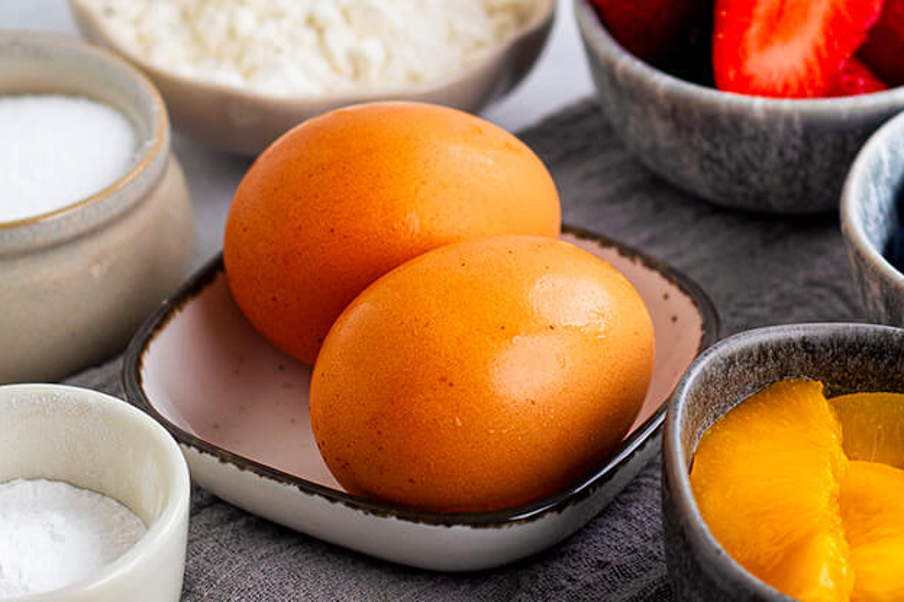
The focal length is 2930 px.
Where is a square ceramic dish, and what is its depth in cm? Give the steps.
Location: (283, 453)
Edges: (135, 405), (656, 427)
Span in the image = √((656 - 135)² + (427 - 405)²) = 521 px
Real span ≈ 9.0 cm
Depth = focal length · real span / span in the image = 2930 · 9.0 / 521 = 50.6 cm
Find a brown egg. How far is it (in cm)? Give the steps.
Location: (483, 375)
Edges: (313, 431), (648, 314)
Span in the image = √((648 - 313)² + (431 - 314)²) = 355 px
Real span ≈ 5.7 cm
Depth = focal length · real span / span in the image = 2930 · 5.7 / 355 = 47.0 cm
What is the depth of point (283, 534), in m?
0.50
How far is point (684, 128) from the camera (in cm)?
56.5
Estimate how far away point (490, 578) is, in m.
0.49
